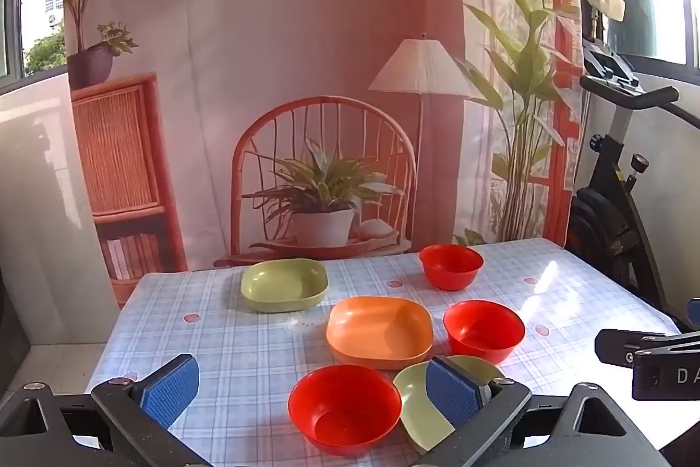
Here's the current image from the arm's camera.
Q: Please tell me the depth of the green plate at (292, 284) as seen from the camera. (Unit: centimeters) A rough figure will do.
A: 71 centimeters
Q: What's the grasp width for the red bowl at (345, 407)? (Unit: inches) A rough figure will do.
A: 4 inches
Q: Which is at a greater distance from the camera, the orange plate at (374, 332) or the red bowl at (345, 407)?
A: the orange plate
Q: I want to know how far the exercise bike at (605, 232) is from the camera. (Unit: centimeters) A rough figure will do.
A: 89 centimeters
